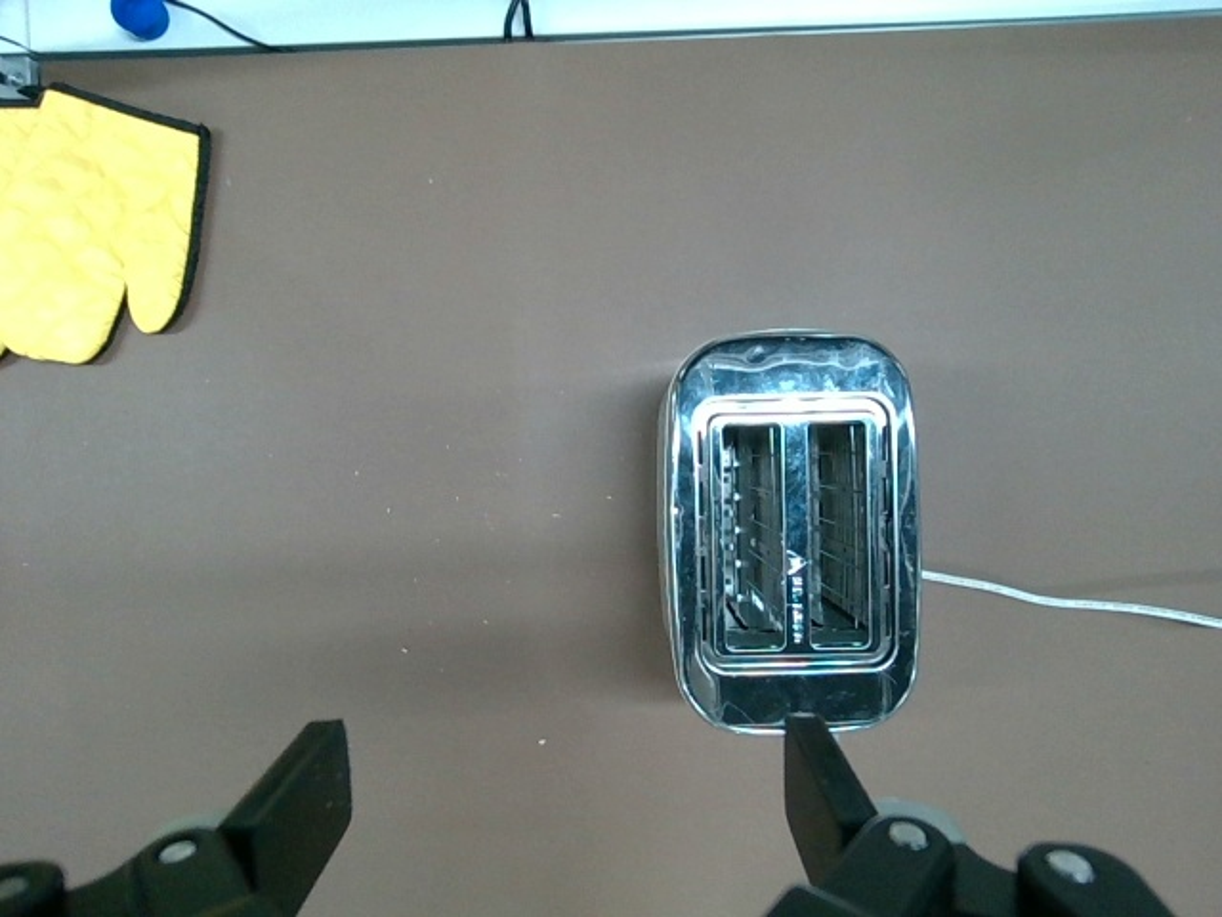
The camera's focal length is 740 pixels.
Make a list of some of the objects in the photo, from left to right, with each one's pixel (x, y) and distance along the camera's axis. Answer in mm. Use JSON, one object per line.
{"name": "yellow oven mitt", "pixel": [102, 199], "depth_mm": 611}
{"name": "silver metal toaster", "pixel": [789, 539], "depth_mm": 448}

